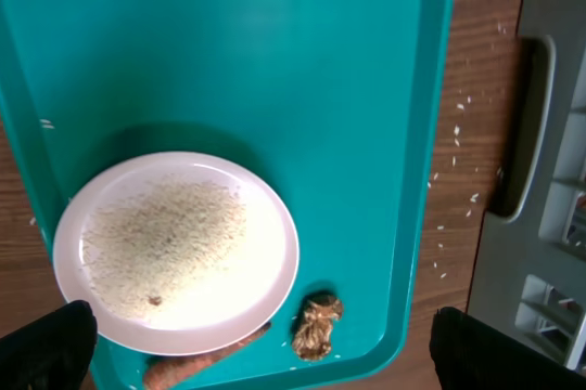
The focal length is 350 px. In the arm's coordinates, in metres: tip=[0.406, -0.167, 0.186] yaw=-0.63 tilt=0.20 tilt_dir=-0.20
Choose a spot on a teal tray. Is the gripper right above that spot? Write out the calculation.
Teal tray: pixel (287, 86)
Where the gripper would land: (219, 151)
Error right in the picture ≈ 0.050 m
Error up in the picture ≈ 0.047 m
Picture right, in the arm's axes = (cos(yaw), sin(yaw)) = (cos(-0.63), sin(-0.63)) = (0.808, -0.589)
Picture up, in the arm's axes = (-sin(yaw), cos(yaw)) = (0.589, 0.808)
Move = error right × picture right + error up × picture up = 0.050 × (0.808, -0.589) + 0.047 × (0.589, 0.808) = (0.068, 0.009) m
New position = tip + move = (0.406, -0.167) + (0.068, 0.009) = (0.474, -0.158) m
Length of the move = √(0.068² + 0.009²) = 0.069 m
Lined up (within 0.02 m)? 0.069 ≥ 0.02, so no
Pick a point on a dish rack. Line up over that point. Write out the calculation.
Dish rack: pixel (539, 298)
Where the gripper would land: (219, 151)
Error right in the picture ≈ 0.261 m
Error up in the picture ≈ -0.120 m
Picture right, in the arm's axes = (cos(yaw), sin(yaw)) = (cos(-0.63), sin(-0.63)) = (0.808, -0.589)
Picture up, in the arm's axes = (-sin(yaw), cos(yaw)) = (0.589, 0.808)
Move = error right × picture right + error up × picture up = 0.261 × (0.808, -0.589) + (-0.120) × (0.589, 0.808) = (0.140, -0.251) m
New position = tip + move = (0.406, -0.167) + (0.140, -0.251) = (0.546, -0.418) m
Length of the move = √(0.140² + (-0.251)²) = 0.287 m
Lined up already (within 0.02 m)? 0.287 ≥ 0.02, so no
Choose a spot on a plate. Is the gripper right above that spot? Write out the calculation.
Plate: pixel (240, 304)
Where the gripper would land: (219, 151)
Error right in the picture ≈ 0.014 m
Error up in the picture ≈ -0.145 m
Picture right, in the arm's axes = (cos(yaw), sin(yaw)) = (cos(-0.63), sin(-0.63)) = (0.808, -0.589)
Picture up, in the arm's axes = (-sin(yaw), cos(yaw)) = (0.589, 0.808)
Move = error right × picture right + error up × picture up = 0.014 × (0.808, -0.589) + (-0.145) × (0.589, 0.808) = (-0.074, -0.125) m
New position = tip + move = (0.406, -0.167) + (-0.074, -0.125) = (0.332, -0.292) m
Length of the move = √((-0.074)² + (-0.125)²) = 0.145 m
Lined up (within 0.02 m)? 0.145 ≥ 0.02, so no
